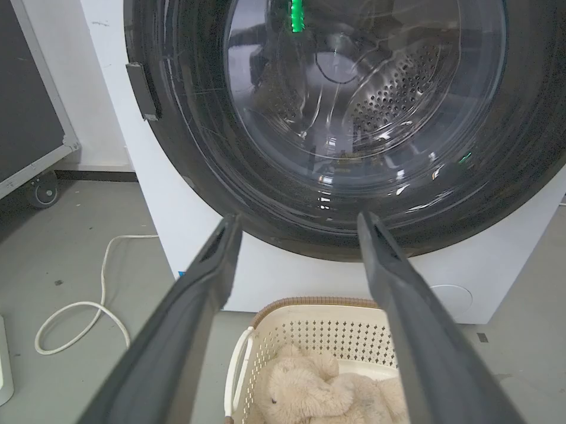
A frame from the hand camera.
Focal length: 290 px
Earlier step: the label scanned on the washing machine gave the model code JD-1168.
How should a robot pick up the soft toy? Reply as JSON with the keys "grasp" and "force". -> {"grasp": "pinch the body from above", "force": "gentle"}
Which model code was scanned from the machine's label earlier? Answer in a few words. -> JD-1168
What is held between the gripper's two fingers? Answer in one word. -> Nothing
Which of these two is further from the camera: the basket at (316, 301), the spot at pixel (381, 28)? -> basket at (316, 301)
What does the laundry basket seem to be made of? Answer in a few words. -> Perforated plastic
